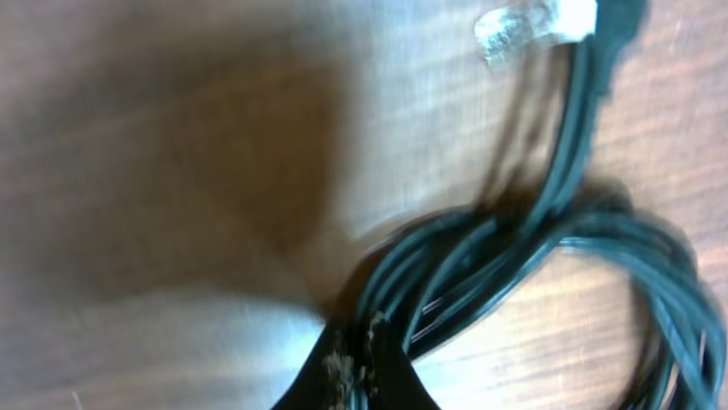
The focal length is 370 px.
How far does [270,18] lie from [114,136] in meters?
0.041

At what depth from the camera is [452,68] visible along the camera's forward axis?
3.38 inches

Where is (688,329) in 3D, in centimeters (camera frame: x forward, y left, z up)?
(12.0, -10.5, -4.0)

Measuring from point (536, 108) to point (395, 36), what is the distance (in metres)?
0.040

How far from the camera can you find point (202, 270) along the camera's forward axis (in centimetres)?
9.2

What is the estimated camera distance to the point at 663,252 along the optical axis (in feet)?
0.362

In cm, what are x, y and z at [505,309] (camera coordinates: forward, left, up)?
(11.2, -4.3, -3.2)

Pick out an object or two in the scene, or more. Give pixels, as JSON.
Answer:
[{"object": "cables", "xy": [536, 262]}]

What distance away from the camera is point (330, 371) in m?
0.065

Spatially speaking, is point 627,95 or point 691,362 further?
point 691,362

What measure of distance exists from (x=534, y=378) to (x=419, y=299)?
0.060m

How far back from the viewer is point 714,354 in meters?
0.124

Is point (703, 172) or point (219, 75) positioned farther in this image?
point (703, 172)

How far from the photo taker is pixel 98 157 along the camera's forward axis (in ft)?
0.262

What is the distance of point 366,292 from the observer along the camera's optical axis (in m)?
0.099

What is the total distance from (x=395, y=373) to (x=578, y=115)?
0.251 ft

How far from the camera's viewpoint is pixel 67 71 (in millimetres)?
74

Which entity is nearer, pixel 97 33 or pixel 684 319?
pixel 97 33
